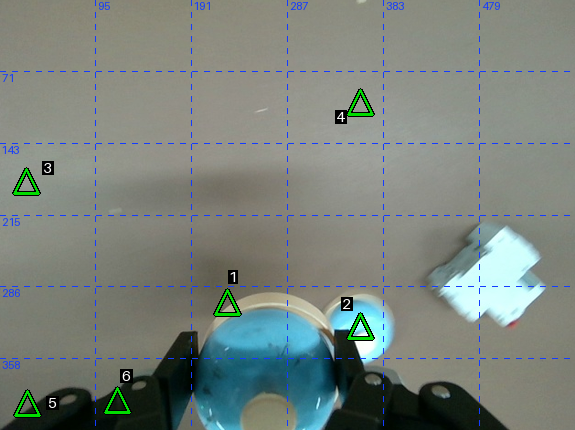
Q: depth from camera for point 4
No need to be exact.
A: approx. 314 mm
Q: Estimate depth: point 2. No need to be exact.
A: approx. 310 mm
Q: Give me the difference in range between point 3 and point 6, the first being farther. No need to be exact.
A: approx. 221 mm
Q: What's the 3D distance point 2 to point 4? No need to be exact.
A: approx. 198 mm
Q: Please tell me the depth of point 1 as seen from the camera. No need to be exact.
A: approx. 342 mm
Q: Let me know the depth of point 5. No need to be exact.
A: approx. 362 mm
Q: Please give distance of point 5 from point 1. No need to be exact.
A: approx. 237 mm
